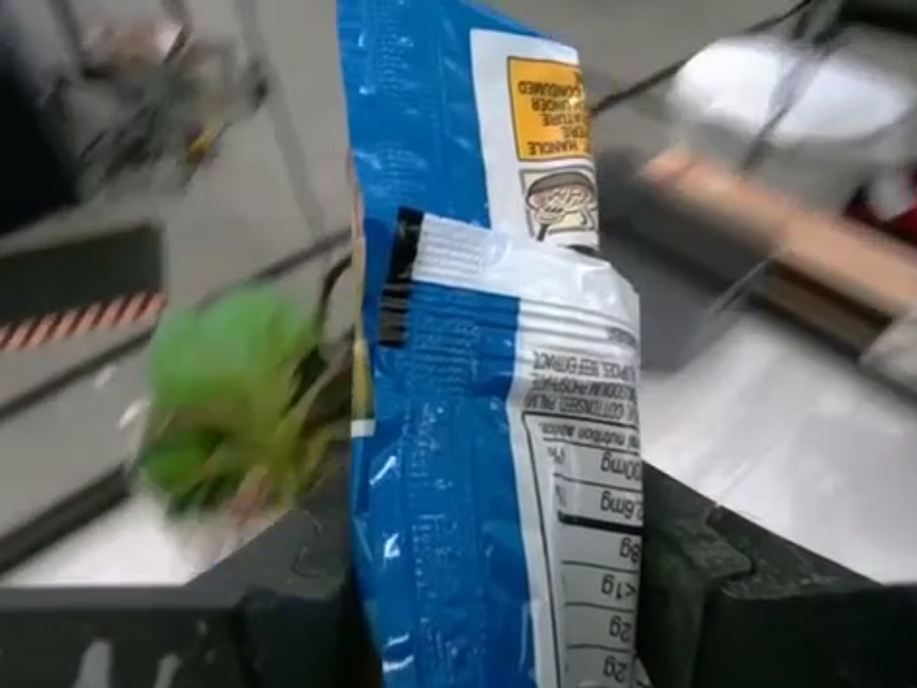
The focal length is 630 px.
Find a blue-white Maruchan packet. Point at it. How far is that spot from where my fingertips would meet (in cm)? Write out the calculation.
Where the fingertips would meet: at (491, 462), depth ≈ 11.0 cm
Blue-white Maruchan packet: at (495, 399), depth ≈ 6.9 cm
Forward = object depth - fingertip depth = 6.9 - 11.0 = -4.1 cm
Right of the fingertips ≈ -0.3 cm
Down from the fingertips ≈ -1.4 cm
Distance = √(forward² + right² + down²) = √((-4.1)² + (-0.3)² + (-1.4)²) = 4.3 cm
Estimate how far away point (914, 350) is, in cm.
48.6
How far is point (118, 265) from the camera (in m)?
2.05
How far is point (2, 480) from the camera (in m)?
1.47
